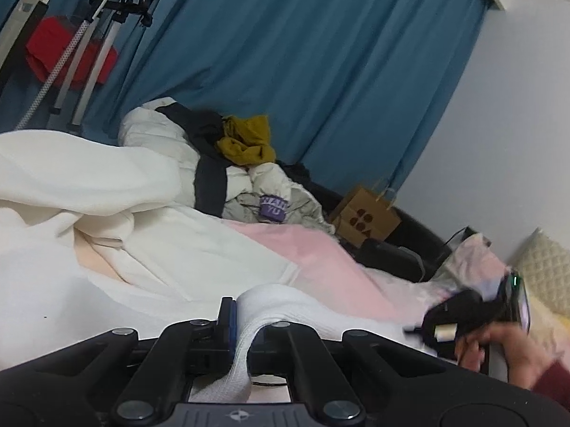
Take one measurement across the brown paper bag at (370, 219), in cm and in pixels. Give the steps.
Actual span ≈ 31.9 cm
Endpoints: (345, 195), (387, 236)
Apparent span = √((387 − 345)² + (236 − 195)²) = 59 px
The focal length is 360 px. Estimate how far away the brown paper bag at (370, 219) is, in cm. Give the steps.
Depth = focal length × actual span ÷ apparent span = 360 × 31.9 ÷ 59 = 194.6 cm
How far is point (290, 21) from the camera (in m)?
1.48
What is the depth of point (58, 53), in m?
1.09
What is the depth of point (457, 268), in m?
1.24
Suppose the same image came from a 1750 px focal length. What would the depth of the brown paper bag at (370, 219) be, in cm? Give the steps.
Depth = focal length × actual span ÷ apparent span = 1750 × 31.9 ÷ 59 = 946.2 cm
